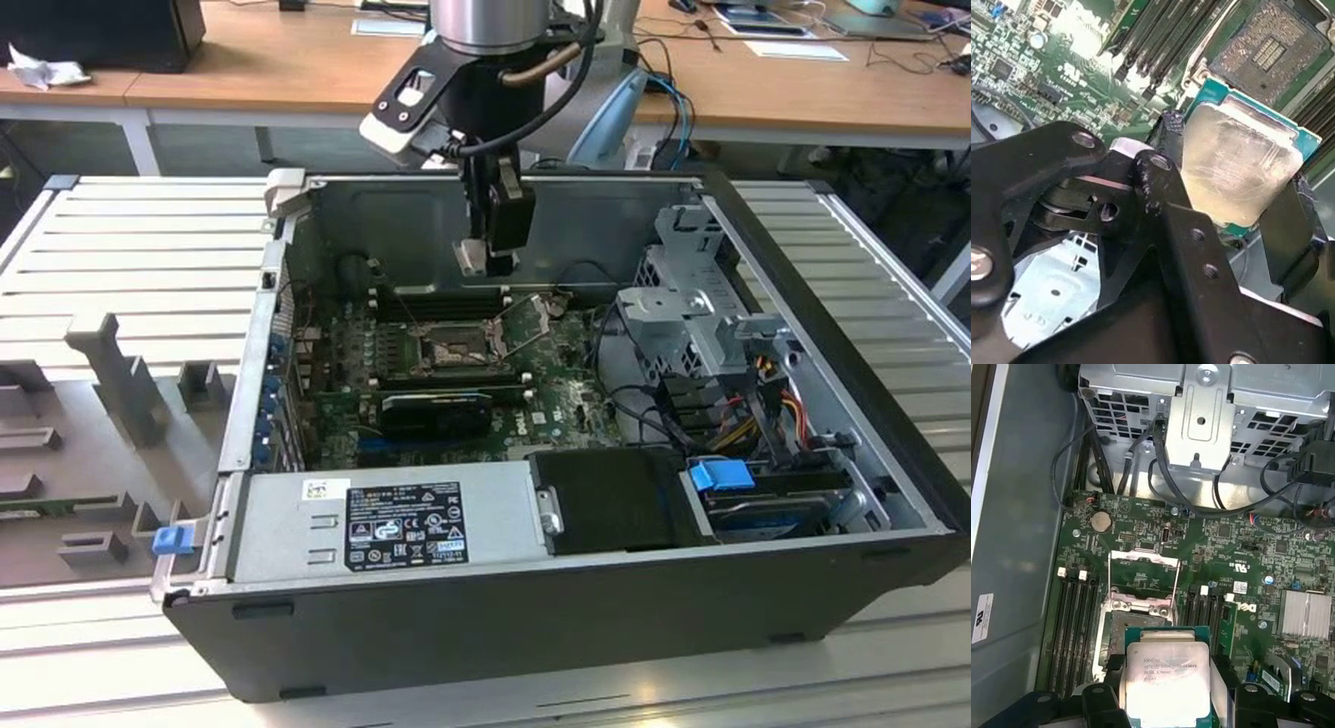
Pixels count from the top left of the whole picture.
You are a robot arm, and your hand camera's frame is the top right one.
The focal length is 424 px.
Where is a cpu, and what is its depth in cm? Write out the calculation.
Position in the image: (1239, 165)
Edge pixels: (1183, 132), (1281, 189)
Span in pixels = sqrt((1281 - 1183)^2 + (189 - 132)^2) = 113 px
Actual span ≈ 4.0 cm
Depth = focal length * actual span / span in pixels = 424 * 4.0 / 113 = 15.0 cm
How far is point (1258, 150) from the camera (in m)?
0.142
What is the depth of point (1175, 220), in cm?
8.9
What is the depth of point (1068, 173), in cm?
9.5
